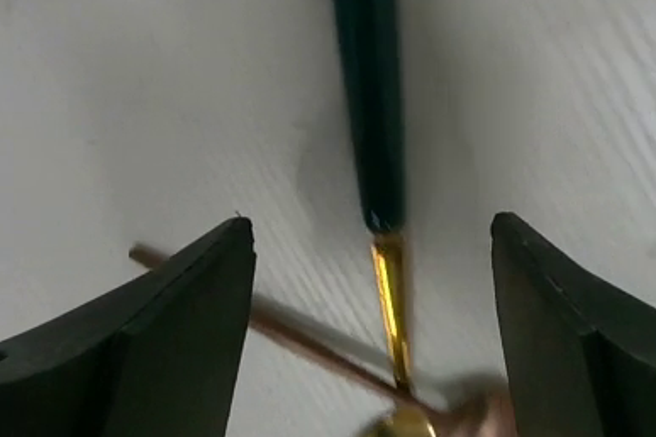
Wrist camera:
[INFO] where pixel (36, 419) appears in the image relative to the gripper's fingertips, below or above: below
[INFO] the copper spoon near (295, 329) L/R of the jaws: left
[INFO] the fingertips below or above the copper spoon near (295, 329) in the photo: above
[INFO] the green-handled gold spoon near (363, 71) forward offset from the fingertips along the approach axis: 4 centimeters
